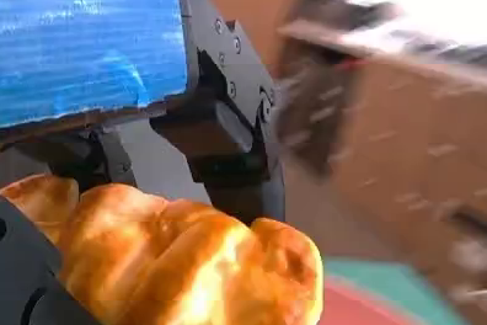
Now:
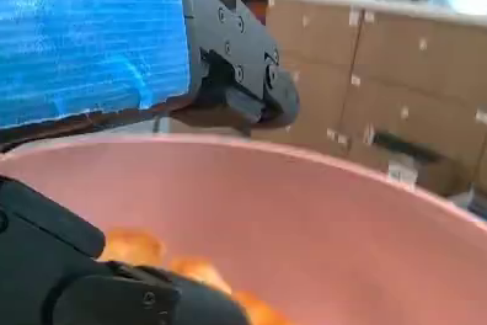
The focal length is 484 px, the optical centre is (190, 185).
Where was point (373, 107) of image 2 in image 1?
[455, 180]
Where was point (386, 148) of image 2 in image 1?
[463, 223]
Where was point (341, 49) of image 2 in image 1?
[431, 117]
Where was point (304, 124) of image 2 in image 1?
[382, 183]
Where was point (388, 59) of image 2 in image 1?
[478, 135]
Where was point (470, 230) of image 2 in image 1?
out of view
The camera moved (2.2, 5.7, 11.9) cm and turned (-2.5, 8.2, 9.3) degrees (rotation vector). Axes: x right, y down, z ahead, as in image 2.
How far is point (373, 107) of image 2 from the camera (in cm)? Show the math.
Same point in image 1: (455, 180)
Lens distortion: small
Corrected for the turn = (455, 180) rotated by (2.5, -8.2, -9.3) degrees = (366, 125)
Parallax in y = 125 - 107 = 18 px
Pixels from centre = 125 - 185 = -60 px
Depth = (focal length * move down - pixels from centre * move ahead) / parallax = (484 * 5.7 - (-60) * 11.9) / 18 = (2758.8 - (-714)) / 18 = 3472.8 / 18 = 192.9 cm
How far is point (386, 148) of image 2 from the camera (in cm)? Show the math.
Same point in image 1: (463, 223)
Lens distortion: small
Corrected for the turn = (463, 223) rotated by (2.5, -8.2, -9.3) degrees = (379, 164)
Parallax in y = 164 - 148 = 16 px
Pixels from centre = 164 - 185 = -21 px
Depth = (focal length * move down - pixels from centre * move ahead) / parallax = (484 * 5.7 - (-21) * 11.9) / 16 = (2758.8 - (-249.9)) / 16 = 3008.7 / 16 = 188.0 cm
